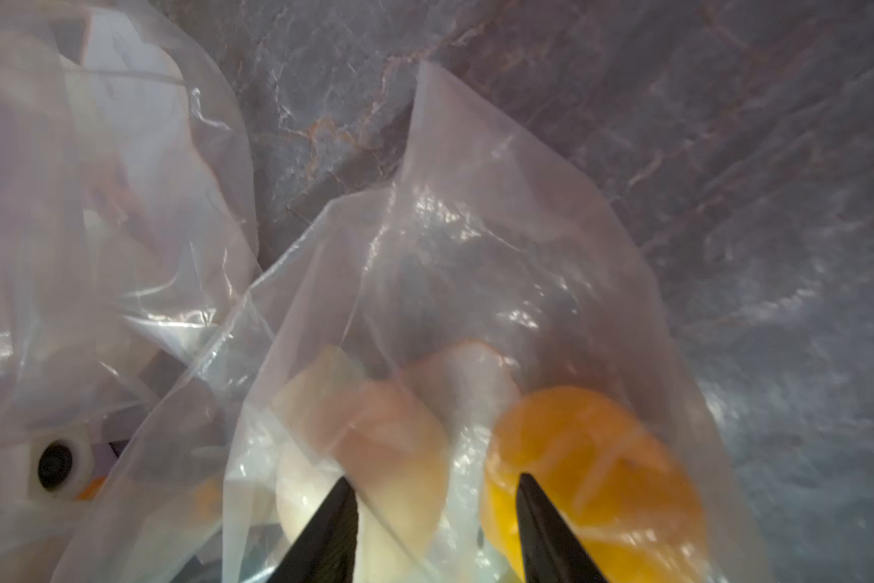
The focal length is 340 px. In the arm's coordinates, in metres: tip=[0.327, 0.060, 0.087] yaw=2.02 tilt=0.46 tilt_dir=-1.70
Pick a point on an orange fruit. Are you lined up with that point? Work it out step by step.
Orange fruit: pixel (612, 479)
Going straight down, the gripper lands at: (498, 383)
Gap right in the image ≈ 0.045 m
Gap up in the image ≈ 0.002 m
Image right, in the arm's axes = (cos(yaw), sin(yaw)) = (cos(2.02), sin(2.02)) = (-0.434, 0.901)
Image up, in the arm's axes = (-sin(yaw), cos(yaw)) = (-0.901, -0.434)
Move = gap right · image right + gap up · image up = 0.045 · (-0.434, 0.901) + 0.002 · (-0.901, -0.434) = (-0.021, 0.040) m
Target = tip + move = (0.327, 0.060) + (-0.021, 0.040) = (0.306, 0.100) m
Length of the move = √((-0.021)² + 0.040²) = 0.045 m
Lined up (within 0.02 m)? 0.045 ≥ 0.02, so no
